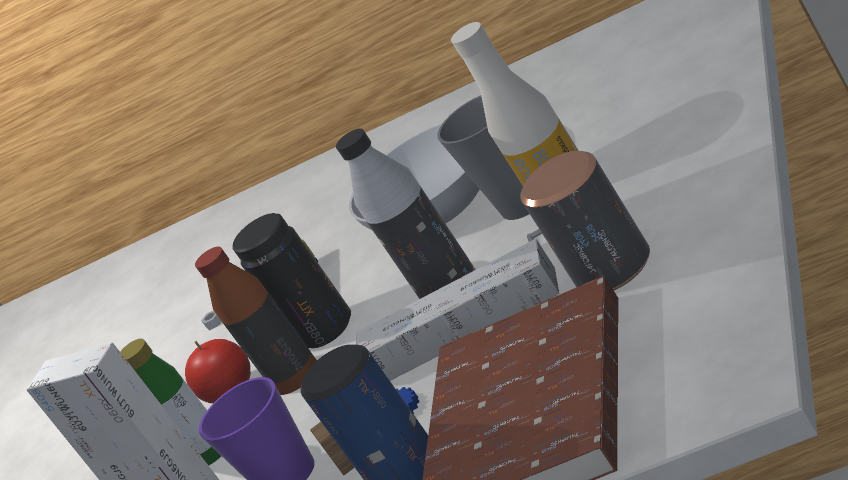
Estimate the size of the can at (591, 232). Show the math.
Real size ≈ 12.6 cm
Opposite edges: (547, 162), (625, 284)
Apparent size = sqrt((625 - 547)^2 + (284 - 162)^2) = 145 px
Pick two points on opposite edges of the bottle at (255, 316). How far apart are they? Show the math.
Real size ≈ 5.0 cm
Opposite edges: (232, 334), (275, 303)
Apparent size = sqrt((275 - 232)^2 + (334 - 303)^2) = 53 px
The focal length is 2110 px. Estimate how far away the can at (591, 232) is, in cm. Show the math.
Depth = focal length * real size / apparent size = 2110 * 12.6 / 145 = 183.4 cm
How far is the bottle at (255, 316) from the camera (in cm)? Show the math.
Depth = focal length * real size / apparent size = 2110 * 5.0 / 53 = 199.1 cm
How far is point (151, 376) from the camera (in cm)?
193.9
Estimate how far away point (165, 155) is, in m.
2.488
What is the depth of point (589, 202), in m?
1.799
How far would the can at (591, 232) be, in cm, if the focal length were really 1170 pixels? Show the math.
Depth = focal length * real size / apparent size = 1170 * 12.6 / 145 = 101.7 cm
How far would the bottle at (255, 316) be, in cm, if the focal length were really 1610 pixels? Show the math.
Depth = focal length * real size / apparent size = 1610 * 5.0 / 53 = 151.9 cm
